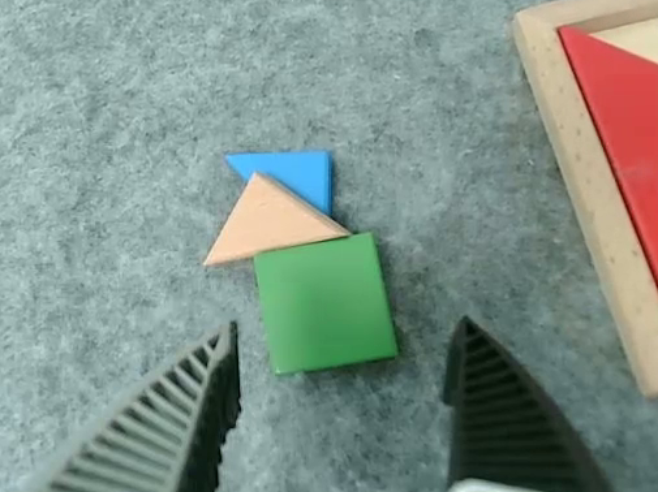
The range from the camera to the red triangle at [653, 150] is 156 mm.
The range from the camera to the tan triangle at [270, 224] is 155 mm.
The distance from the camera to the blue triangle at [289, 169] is 167 mm.
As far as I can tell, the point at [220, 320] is 164 mm from the camera.
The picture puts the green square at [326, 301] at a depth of 149 mm.
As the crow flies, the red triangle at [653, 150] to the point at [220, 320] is 123 mm.
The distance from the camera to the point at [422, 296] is 158 mm.
